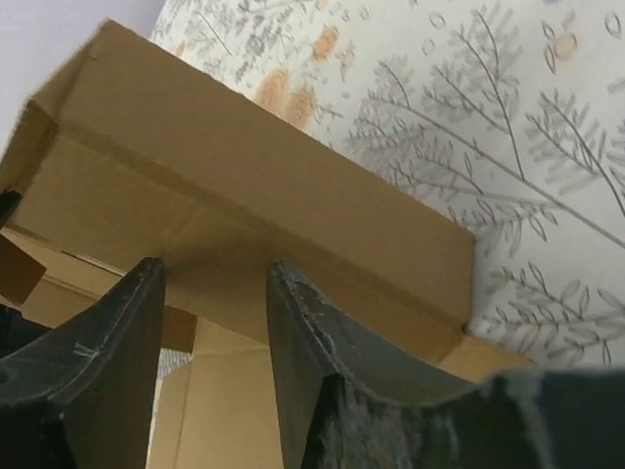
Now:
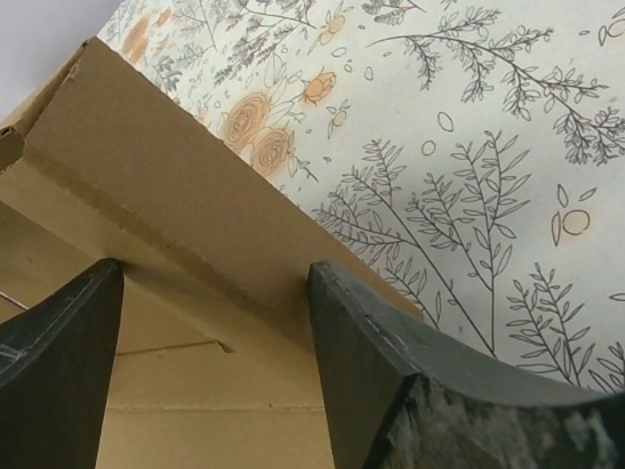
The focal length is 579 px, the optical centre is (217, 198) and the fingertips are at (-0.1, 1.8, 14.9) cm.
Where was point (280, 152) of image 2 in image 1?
[305, 108]
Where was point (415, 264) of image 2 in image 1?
[440, 142]
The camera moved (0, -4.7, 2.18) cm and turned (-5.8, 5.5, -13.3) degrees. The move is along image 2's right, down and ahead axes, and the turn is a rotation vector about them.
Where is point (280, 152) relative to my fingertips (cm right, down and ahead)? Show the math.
Match in image 1: (305, 108)
Lens distortion: small
With the camera's turn undone = (305, 108) rotated by (5.8, -5.5, 13.3) degrees = (276, 65)
Shift in y = 65 - 152 = -87 px
Pixels from centre = 65 - 198 = -133 px
Depth = (focal length × move down - pixels from centre × move ahead) / shift = (579 × (-4.7) - (-133) × 2.18) / (-87) = (-2721.3 - (-289.94)) / (-87) = -2431.36 / (-87) = 27.9 cm
Right of the camera = (x - centre x) × depth / focal length = (280 - 217) × 27.9 / 579 = 3.0 cm
Down from the camera = (y - centre y) × depth / focal length = (152 - 198) × 27.9 / 579 = -2.2 cm
From the fingertips = (right, down, depth) - fingertips = (3.0, -2.2, 27.9) - (-0.1, 1.8, 14.9) = (3.1, -4.0, 13.0) cm
Between the fingers? no
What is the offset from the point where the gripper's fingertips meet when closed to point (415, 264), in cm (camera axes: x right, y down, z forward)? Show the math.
Match in image 1: (440, 142)
Lens distortion: small
With the camera's turn undone = (440, 142) rotated by (5.8, -5.5, 13.3) degrees = (394, 131)
Shift in y = 131 - 264 = -133 px
Pixels from centre = 131 - 198 = -67 px
Depth = (focal length × move down - pixels from centre × move ahead) / shift = (579 × (-4.7) - (-67) × 2.18) / (-133) = (-2721.3 - (-146.06)) / (-133) = -2575.24 / (-133) = 19.4 cm
Right of the camera = (x - centre x) × depth / focal length = (415 - 217) × 19.4 / 579 = 6.6 cm
Down from the camera = (y - centre y) × depth / focal length = (264 - 198) × 19.4 / 579 = 2.2 cm
From the fingertips = (right, down, depth) - fingertips = (6.6, 2.2, 19.4) - (-0.1, 1.8, 14.9) = (6.7, 0.4, 4.5) cm
Between the fingers? no
